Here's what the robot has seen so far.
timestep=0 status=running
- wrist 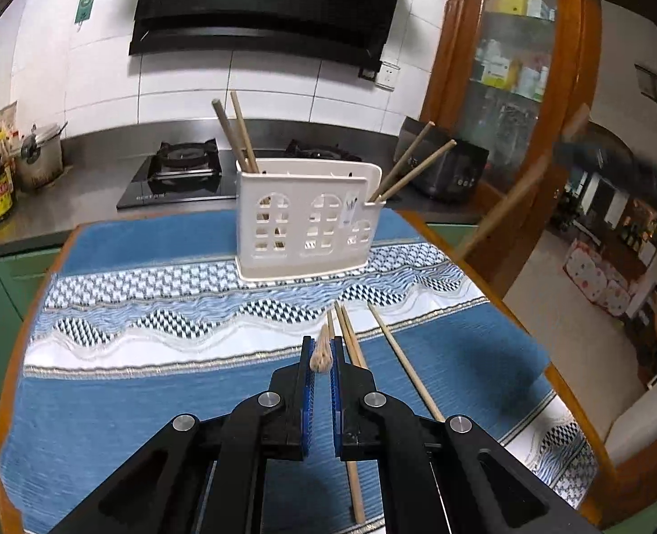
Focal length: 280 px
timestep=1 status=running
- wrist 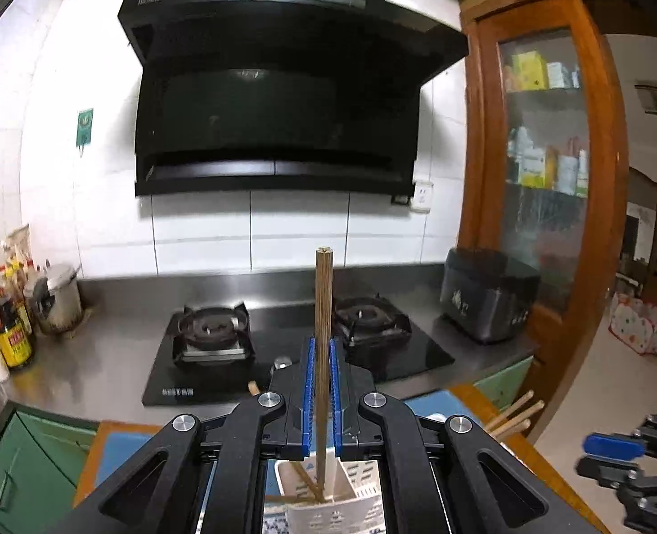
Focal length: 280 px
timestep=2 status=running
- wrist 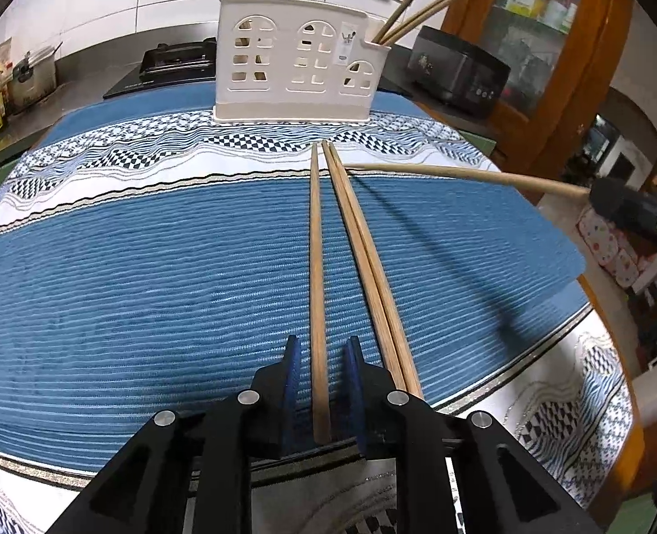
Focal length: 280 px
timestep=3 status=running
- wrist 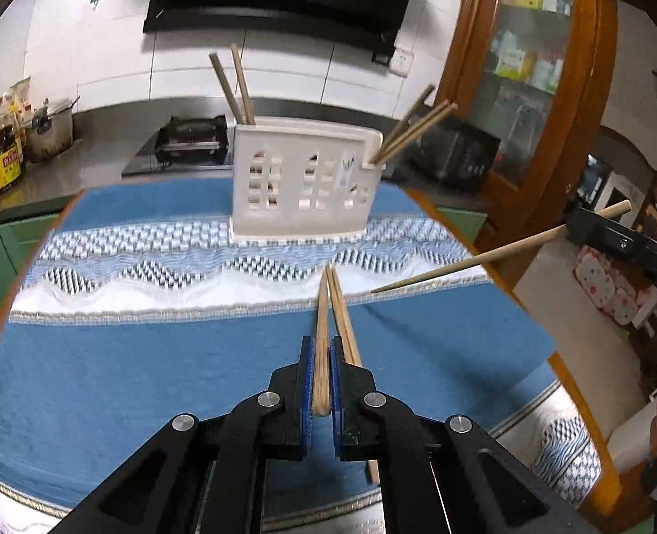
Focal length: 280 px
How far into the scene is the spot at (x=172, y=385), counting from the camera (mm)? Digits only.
179
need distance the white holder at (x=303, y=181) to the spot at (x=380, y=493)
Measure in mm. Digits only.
317
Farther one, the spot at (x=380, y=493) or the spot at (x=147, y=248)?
spot at (x=147, y=248)
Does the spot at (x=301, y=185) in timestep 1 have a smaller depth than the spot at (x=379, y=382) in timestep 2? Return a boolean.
False
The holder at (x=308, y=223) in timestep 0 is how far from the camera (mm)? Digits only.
326
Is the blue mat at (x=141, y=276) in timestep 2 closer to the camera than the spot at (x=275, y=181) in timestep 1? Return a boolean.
True
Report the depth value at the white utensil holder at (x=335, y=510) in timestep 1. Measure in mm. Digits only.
180
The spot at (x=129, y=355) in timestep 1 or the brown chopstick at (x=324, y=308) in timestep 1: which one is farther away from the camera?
spot at (x=129, y=355) in timestep 1
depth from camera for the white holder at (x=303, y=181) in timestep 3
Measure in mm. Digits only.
312
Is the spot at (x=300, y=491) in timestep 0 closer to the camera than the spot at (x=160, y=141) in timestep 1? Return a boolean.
True
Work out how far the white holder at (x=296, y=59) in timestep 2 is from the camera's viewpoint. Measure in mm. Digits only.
224
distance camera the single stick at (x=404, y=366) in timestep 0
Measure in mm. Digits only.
283
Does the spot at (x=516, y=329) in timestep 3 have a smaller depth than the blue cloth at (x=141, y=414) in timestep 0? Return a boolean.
False
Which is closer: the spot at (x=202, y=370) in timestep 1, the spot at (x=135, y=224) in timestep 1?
spot at (x=202, y=370) in timestep 1
